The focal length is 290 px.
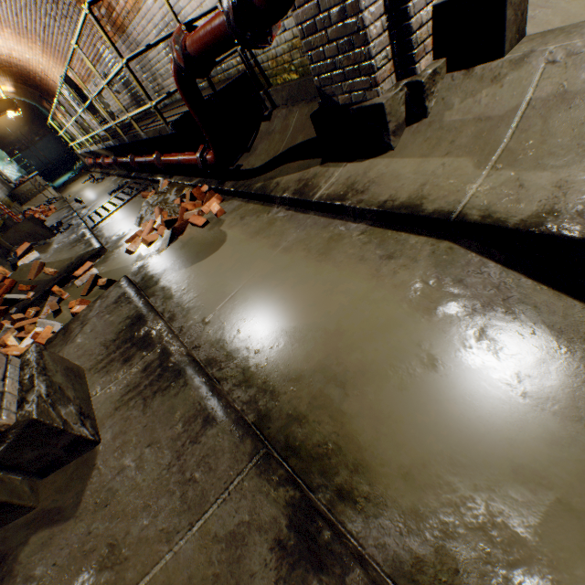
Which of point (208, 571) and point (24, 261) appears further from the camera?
point (24, 261)

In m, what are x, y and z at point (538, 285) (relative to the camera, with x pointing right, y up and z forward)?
(1.30, 0.04, 1.54)

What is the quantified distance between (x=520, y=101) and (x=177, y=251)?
3389 millimetres

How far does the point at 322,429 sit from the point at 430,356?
66 centimetres

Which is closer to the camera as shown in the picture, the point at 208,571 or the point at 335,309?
the point at 208,571

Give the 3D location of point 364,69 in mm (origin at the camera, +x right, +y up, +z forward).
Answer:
(559, 1740, 2277)

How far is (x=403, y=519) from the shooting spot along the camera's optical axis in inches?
46.0

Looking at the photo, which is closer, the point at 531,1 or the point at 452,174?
the point at 452,174

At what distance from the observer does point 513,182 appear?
68.4 inches

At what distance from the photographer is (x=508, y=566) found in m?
1.03

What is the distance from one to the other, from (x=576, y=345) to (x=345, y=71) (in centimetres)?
246

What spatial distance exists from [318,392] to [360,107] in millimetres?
2271

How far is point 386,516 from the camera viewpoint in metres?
1.19

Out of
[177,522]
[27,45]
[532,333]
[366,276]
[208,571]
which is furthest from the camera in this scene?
[27,45]

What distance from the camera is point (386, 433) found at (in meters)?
1.35

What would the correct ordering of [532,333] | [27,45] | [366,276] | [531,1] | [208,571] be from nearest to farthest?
1. [208,571]
2. [532,333]
3. [366,276]
4. [531,1]
5. [27,45]

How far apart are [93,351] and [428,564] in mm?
2613

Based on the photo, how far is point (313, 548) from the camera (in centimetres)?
102

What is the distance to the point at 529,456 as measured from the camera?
1.17 meters

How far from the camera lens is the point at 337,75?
2469 millimetres

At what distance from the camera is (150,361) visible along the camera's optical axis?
2.10 m

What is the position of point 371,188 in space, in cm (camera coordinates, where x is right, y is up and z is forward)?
(64, 84, 236)

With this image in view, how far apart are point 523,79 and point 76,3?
7737mm
